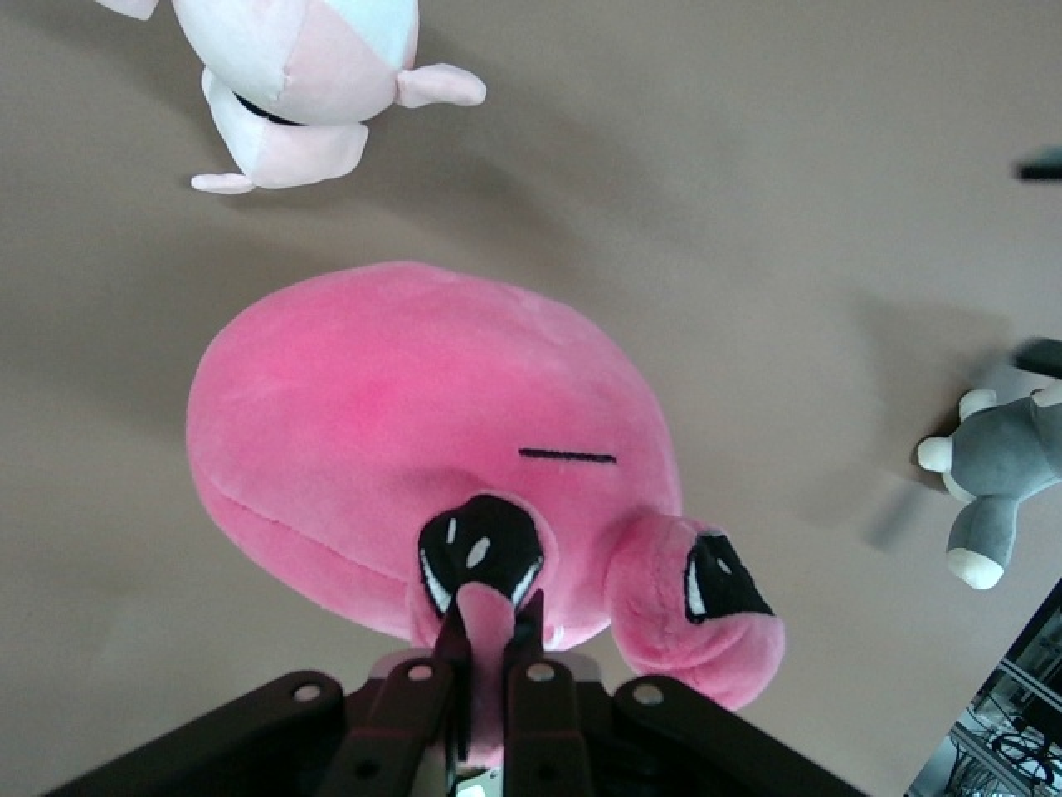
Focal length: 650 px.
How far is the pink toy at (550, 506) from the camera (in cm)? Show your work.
Physical size ≈ 19.5 cm
Edges: (211, 346), (770, 611)
Size in pixels = √((770 - 211)² + (611 - 346)²) = 619 px
Distance from the camera = focal length · physical size / size in pixels = 650 · 19.5 / 619 = 20.5 cm
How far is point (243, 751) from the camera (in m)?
0.10
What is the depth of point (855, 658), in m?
0.81
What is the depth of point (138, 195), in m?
0.39
